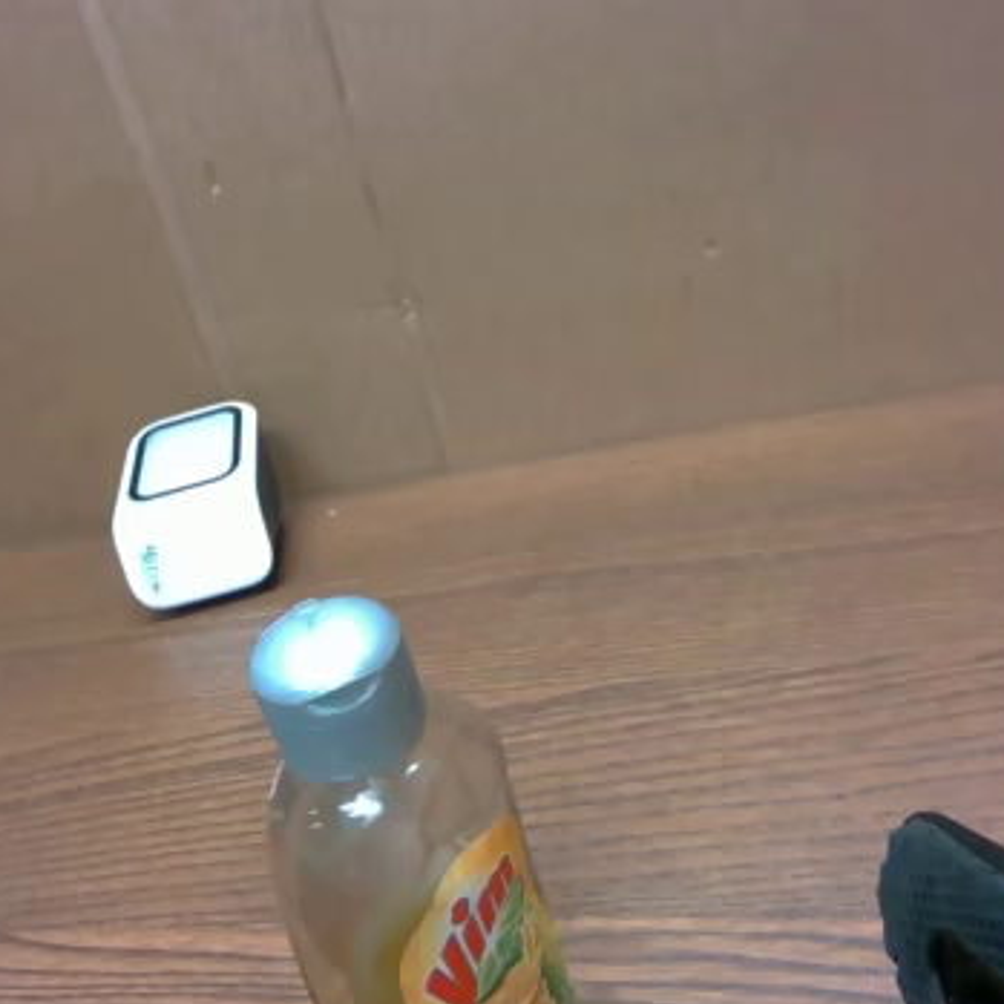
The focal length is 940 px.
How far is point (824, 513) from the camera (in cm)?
48.0
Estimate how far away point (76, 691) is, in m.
0.52
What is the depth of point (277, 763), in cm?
41.6
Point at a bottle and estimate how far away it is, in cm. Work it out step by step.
Position in the image: (404, 873)
Endpoints: (274, 868), (511, 797)
Size in pixels = sqrt((511 - 274)**2 + (868 - 797)**2) = 247 px
Actual size ~ 5.2 cm
Depth = focal length * actual size / size in pixels = 940 * 5.2 / 247 = 19.8 cm
